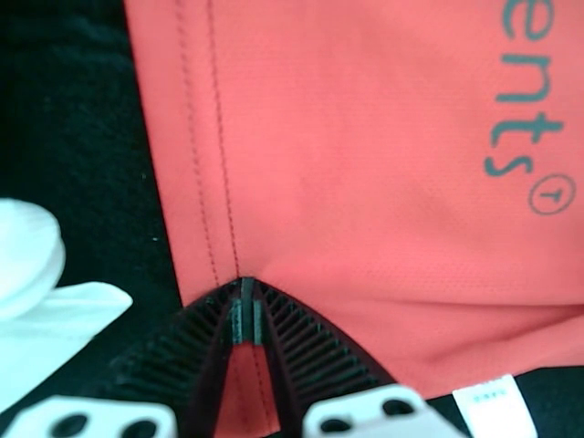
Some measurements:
Query: How far is the small circled letter located at (550, 194) from where the picture was taken? No need to be exact.
Result: 136 mm.
Query: Find the real distance, not the image one, between the spot at pixel (526, 290) and the small circled letter located at (550, 194). No need to be exact.
Result: 34 mm.
Query: Which is further off, the spot at pixel (294, 337) or the spot at pixel (401, 348)?
Result: The spot at pixel (401, 348).
Query: Guess how far the spot at pixel (120, 158) is from the lens. No need to be exact.
Result: 118 mm.
Query: How far from the camera would you say the spot at pixel (526, 290) is? No need to be exact.
Result: 145 mm.
Query: Need depth of the spot at pixel (508, 127) from the camera. No need to be exact.
Result: 129 mm.
